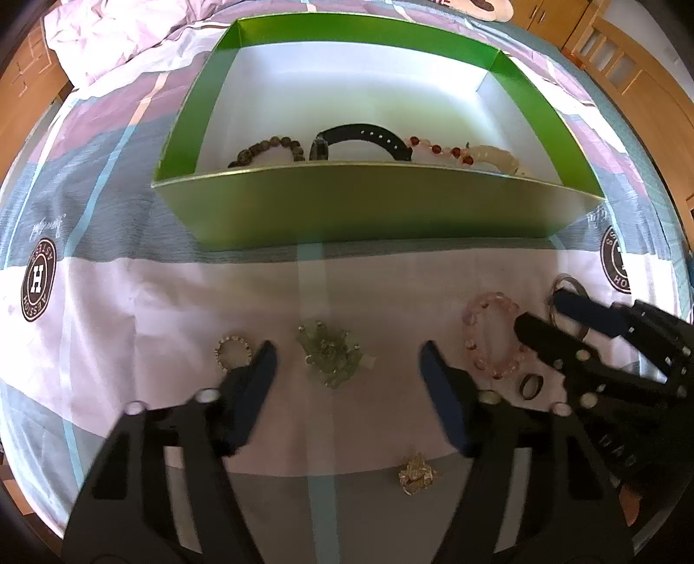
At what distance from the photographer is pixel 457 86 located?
0.232m

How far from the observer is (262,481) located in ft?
0.366

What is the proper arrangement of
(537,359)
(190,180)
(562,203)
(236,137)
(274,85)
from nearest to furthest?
(190,180), (562,203), (537,359), (236,137), (274,85)

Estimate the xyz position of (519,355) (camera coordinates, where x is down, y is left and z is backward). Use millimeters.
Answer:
(55, -119, -151)

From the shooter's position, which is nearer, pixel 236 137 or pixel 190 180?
pixel 190 180

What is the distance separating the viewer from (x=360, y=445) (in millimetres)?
126

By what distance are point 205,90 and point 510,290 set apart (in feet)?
0.798

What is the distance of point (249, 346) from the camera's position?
13.5 centimetres

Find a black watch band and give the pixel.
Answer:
(359, 134)

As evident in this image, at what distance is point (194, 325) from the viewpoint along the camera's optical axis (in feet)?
0.437

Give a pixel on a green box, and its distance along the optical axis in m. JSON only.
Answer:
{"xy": [369, 208], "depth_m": 0.126}

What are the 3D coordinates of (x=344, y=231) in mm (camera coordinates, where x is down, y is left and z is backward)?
(-25, 1, -148)

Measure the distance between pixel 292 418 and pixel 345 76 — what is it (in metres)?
0.295

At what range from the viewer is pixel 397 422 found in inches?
5.18

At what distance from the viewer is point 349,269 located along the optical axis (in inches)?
6.12

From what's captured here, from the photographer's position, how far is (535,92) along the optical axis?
15.6cm

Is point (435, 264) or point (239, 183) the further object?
point (435, 264)

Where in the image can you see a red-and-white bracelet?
[438, 147]

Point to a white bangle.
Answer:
(495, 154)

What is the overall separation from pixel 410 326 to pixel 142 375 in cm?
16.8

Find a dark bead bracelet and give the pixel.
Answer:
[261,147]

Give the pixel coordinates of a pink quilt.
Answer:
(129, 39)

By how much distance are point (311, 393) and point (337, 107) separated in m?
0.219
